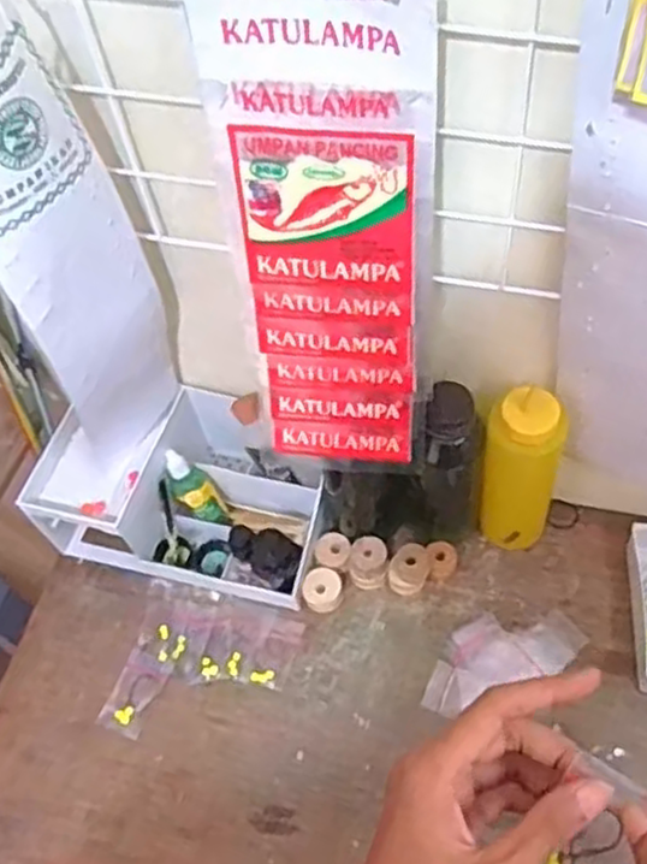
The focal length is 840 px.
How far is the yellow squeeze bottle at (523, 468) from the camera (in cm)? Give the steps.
Endpoints: (531, 385), (513, 550)
Physical span ≈ 13.6 cm
Span in the image = √((531 - 513)² + (550 - 385)²) = 166 px
Depth = focal length × physical span / span in the image = 840 × 13.6 / 166 = 68.8 cm
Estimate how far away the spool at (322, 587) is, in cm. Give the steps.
Endpoints: (321, 566), (321, 613)
Physical span ≈ 4.1 cm
Span in the image = 613 - 566 = 47 px
Depth = focal length × physical span / span in the image = 840 × 4.1 / 47 = 73.3 cm
